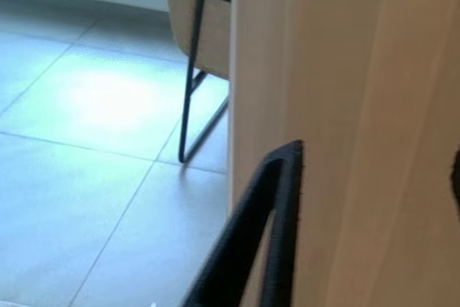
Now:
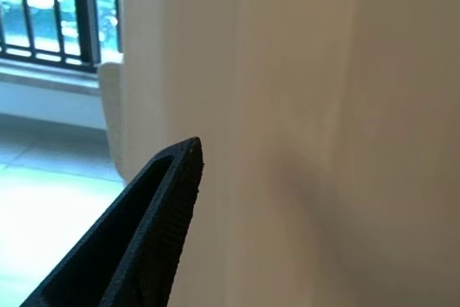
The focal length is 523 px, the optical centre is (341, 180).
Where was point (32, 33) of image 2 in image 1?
out of view
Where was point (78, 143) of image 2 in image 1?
[135, 24]
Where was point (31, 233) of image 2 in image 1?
[99, 108]
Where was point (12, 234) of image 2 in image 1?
[82, 108]
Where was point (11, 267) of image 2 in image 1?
[85, 138]
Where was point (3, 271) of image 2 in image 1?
[78, 141]
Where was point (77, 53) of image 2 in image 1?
out of view
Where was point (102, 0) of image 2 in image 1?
out of view
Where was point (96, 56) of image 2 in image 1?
out of view
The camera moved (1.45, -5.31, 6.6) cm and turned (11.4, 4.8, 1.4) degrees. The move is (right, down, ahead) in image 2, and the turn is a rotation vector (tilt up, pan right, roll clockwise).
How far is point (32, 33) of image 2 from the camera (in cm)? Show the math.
In image 1: out of view, so can't triangulate
Depth ≈ 217.3 cm
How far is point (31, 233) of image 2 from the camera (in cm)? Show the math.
In image 1: (99, 108)
Lens distortion: too large to triangulate
Depth ≈ 182.1 cm
